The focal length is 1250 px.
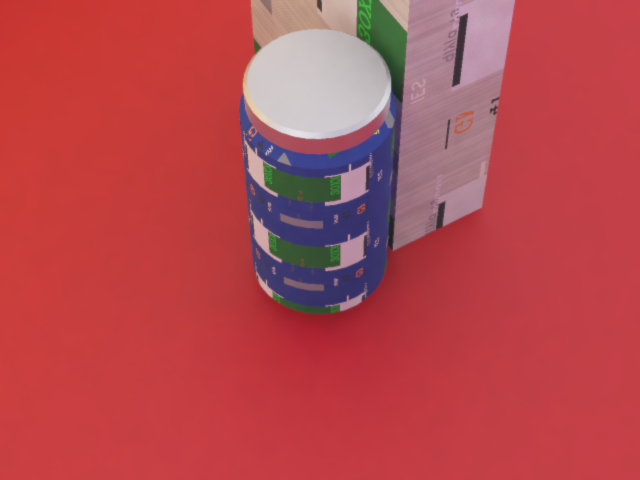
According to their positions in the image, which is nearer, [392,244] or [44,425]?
[44,425]

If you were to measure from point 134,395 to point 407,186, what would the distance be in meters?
0.18

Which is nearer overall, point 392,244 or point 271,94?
point 271,94

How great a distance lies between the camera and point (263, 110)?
0.58 metres

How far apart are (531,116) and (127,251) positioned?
0.856ft

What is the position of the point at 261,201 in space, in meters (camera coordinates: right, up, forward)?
(-0.029, 0.019, 0.622)

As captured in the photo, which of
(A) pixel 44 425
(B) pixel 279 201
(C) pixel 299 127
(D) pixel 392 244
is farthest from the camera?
(D) pixel 392 244

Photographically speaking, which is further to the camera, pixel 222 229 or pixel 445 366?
pixel 222 229

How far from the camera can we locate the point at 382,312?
691mm

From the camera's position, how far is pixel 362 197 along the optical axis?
610 mm

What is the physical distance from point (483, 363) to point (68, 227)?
251 mm

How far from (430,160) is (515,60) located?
0.17 meters

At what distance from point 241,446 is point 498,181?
226 millimetres

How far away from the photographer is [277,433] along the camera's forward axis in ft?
2.13

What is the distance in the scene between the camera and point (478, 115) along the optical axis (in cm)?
65.6

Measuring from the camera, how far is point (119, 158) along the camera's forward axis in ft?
2.48

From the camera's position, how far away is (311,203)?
60.3 cm

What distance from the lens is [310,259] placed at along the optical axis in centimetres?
64.2

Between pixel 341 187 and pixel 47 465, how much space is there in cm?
20.9

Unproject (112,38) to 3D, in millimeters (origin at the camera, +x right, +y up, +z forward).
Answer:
(-135, 131, 815)

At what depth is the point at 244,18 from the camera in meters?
0.82

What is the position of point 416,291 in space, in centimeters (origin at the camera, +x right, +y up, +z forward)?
(5.4, -2.9, 69.9)

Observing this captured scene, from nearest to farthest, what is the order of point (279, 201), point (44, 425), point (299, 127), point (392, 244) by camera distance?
point (299, 127)
point (279, 201)
point (44, 425)
point (392, 244)
